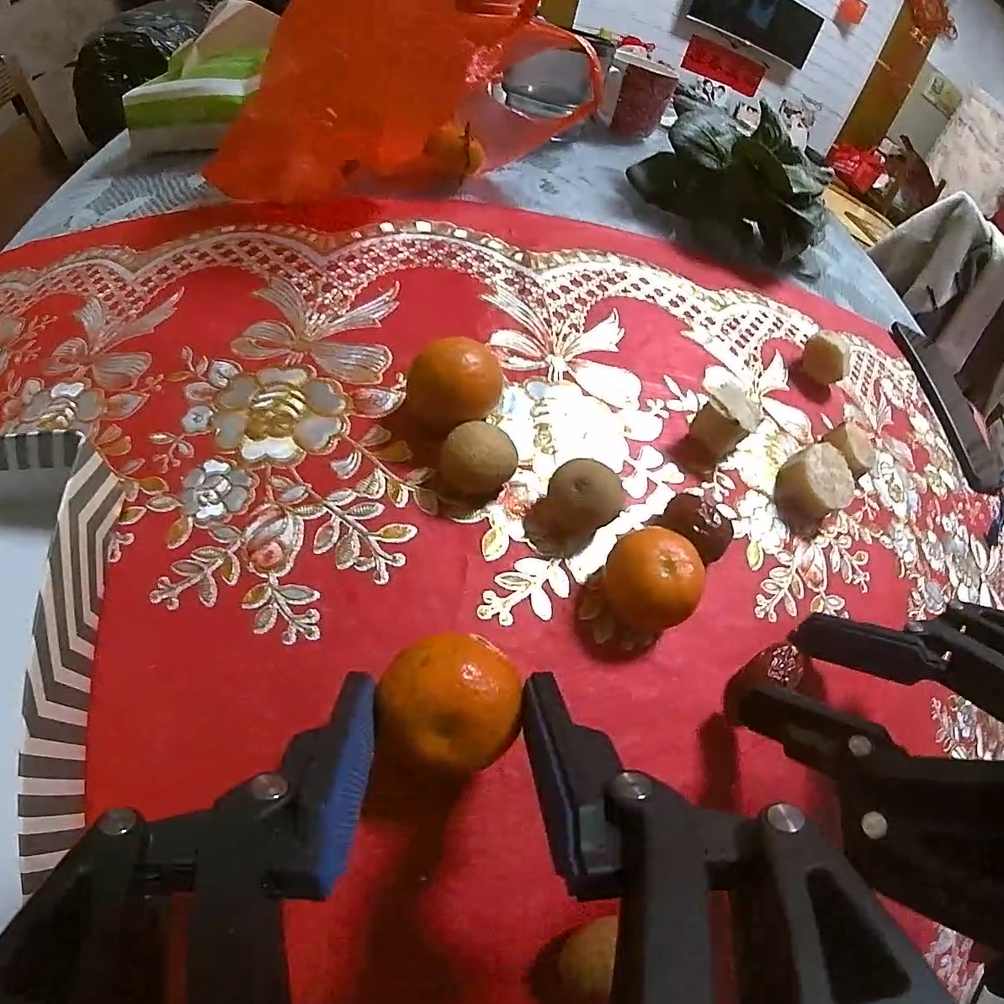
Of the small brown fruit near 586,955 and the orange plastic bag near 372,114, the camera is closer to the small brown fruit.
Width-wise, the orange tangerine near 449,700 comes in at 3.2 cm.
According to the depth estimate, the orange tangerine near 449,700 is 10.5 cm from the camera.
